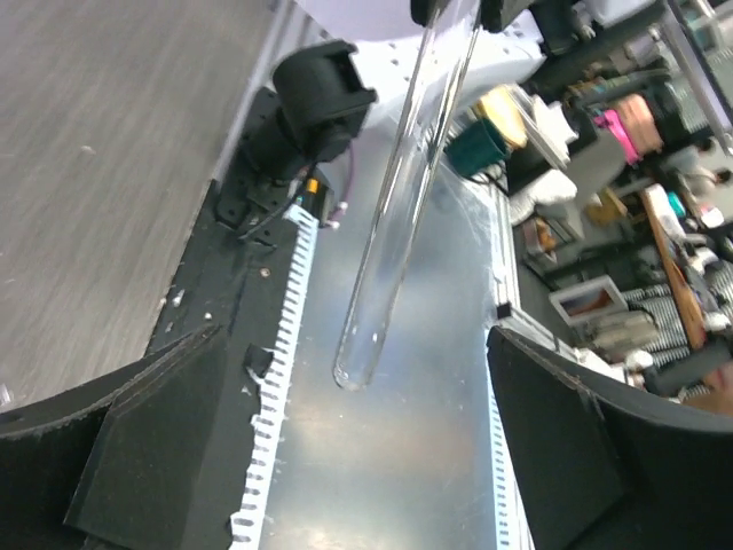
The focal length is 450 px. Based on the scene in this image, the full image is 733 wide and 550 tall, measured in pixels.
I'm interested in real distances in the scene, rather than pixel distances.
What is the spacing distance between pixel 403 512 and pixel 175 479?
40.8 cm

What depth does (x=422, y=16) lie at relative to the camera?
12.5cm

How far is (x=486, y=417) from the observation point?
2.052 feet

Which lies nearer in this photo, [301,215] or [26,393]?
[26,393]

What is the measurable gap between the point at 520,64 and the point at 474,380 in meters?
0.41

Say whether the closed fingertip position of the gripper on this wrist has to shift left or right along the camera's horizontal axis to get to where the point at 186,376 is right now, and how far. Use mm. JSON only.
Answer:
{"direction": "left", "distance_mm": 42}

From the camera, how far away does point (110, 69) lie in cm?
39.3

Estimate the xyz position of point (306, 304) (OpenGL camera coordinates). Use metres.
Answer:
(-0.063, -0.027, -0.461)

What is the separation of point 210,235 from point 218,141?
0.357 feet

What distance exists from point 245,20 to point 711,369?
2.977 ft

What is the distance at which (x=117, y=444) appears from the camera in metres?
0.08

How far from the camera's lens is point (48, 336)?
292 millimetres

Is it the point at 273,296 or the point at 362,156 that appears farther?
the point at 362,156

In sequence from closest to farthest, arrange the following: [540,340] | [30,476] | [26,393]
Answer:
[30,476] < [26,393] < [540,340]

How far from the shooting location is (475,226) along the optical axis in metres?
0.82

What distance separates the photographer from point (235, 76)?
504 mm

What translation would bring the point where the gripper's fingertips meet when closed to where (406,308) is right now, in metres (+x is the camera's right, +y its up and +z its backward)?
(0.053, -0.022, -0.430)

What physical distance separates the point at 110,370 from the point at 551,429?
1.008ft

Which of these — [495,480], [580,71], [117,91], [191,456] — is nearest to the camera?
[191,456]

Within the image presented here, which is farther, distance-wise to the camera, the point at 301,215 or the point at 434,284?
the point at 434,284

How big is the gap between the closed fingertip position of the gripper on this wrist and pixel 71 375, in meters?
0.24

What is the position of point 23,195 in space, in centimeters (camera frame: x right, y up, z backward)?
(-24.0, 5.7, -31.0)

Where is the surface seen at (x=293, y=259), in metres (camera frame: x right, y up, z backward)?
(-0.077, 0.019, -0.470)

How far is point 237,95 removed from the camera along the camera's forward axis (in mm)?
496

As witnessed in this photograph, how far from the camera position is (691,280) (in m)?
2.73

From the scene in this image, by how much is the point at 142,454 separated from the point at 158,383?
1.5 centimetres

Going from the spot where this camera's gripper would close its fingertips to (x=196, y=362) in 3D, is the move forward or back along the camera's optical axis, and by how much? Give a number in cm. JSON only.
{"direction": "back", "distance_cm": 3.0}
